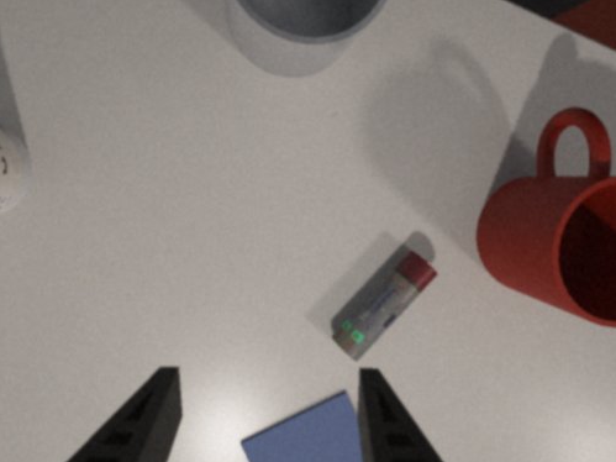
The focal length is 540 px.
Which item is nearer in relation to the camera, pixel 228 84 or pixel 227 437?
pixel 228 84

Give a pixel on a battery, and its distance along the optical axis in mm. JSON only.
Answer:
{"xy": [384, 305], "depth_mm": 308}

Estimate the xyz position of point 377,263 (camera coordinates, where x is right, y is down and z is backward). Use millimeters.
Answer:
(42, 20, -326)

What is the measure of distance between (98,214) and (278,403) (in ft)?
0.499

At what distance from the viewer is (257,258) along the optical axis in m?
0.315

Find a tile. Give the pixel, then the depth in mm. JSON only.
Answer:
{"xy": [311, 460], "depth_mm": 330}

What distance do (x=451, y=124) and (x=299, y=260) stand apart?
123mm

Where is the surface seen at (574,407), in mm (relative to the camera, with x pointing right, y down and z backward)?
(174, 115, -354)

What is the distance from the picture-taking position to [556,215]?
25.6cm

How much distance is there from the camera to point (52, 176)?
0.970 feet

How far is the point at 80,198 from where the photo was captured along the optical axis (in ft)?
0.980

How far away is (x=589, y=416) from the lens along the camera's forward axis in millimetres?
356

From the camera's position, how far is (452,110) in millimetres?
322

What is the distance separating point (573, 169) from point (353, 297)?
0.160 m

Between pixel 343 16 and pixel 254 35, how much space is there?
3.21 inches

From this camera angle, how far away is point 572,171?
1.103 feet

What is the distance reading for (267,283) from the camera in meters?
0.318
